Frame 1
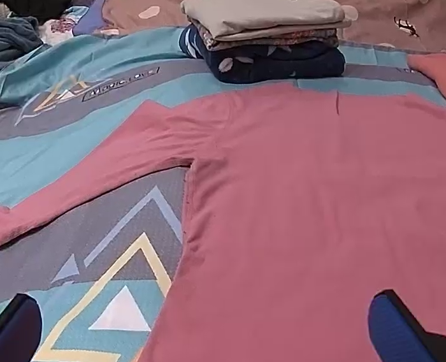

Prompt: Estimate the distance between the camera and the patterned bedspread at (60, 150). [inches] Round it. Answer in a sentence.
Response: The depth is 20 in.

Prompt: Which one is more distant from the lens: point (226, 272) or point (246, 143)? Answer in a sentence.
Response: I'd go with point (246, 143).

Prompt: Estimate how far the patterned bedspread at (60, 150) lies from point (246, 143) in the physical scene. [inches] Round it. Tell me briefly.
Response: Close to 11 in.

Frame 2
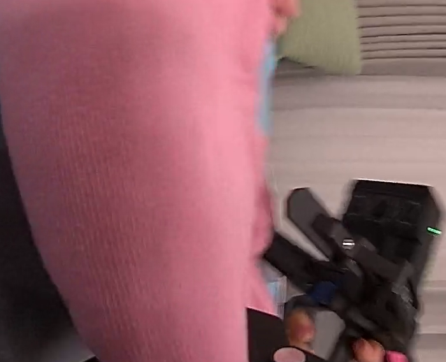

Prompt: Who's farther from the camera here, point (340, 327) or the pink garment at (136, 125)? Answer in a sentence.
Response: The more distant is point (340, 327).

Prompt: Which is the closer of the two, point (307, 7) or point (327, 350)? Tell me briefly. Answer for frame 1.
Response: Going with point (327, 350).

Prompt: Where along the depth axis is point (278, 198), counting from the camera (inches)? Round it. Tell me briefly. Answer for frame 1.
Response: Roughly 13 in.

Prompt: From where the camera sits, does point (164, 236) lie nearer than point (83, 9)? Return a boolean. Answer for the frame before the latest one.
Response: True

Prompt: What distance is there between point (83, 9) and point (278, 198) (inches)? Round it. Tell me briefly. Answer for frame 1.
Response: 46 in

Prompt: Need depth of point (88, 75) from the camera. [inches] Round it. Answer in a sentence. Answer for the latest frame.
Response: The depth is 3 in.

